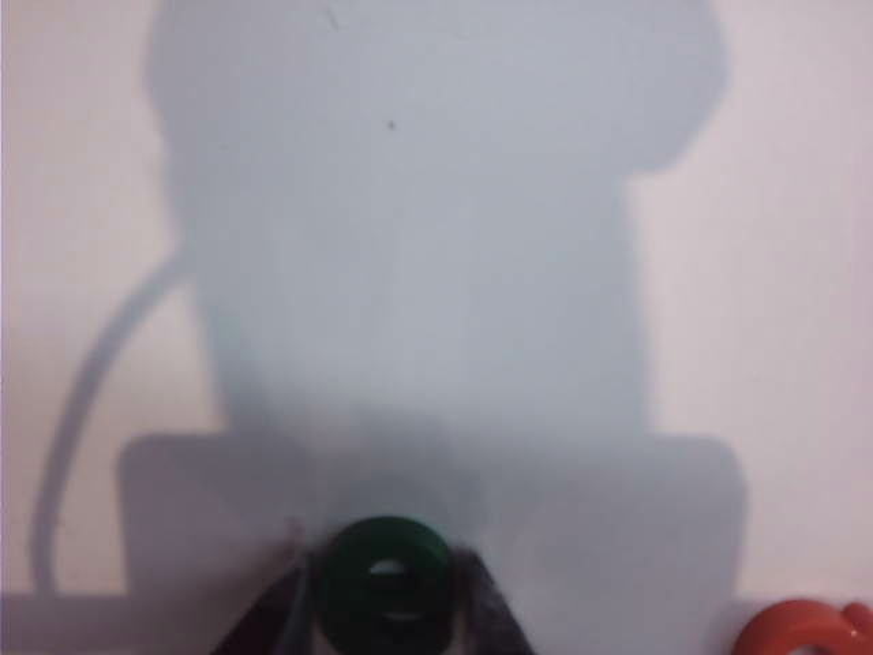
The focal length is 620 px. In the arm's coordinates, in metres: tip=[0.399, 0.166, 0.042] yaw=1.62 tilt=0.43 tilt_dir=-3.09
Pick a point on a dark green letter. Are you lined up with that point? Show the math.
Dark green letter: at (383, 581)
Spot straight below the gripper: (386, 567)
Gap right in the image ~ 0.000 m
Gap up in the image ~ -0.001 m
Image right, in the arm's axes = (cos(yaw), sin(yaw)) = (cos(1.62), sin(1.62)) = (-0.049, 0.999)
Image up, in the arm's axes = (-sin(yaw), cos(yaw)) = (-0.999, -0.049)
Move = gap right * image right + gap up * image up = 0.000 * (-0.049, 0.999) + (-0.001) * (-0.999, -0.049) = (0.001, 0.000) m
Target = tip + move = (0.399, 0.166) + (0.001, 0.000) = (0.400, 0.166) m
Distance to move = sqrt(0.001**2 + 0.000**2) = 0.001 m
Lined up (within 0.02 m)? 0.001 < 0.02, so yes
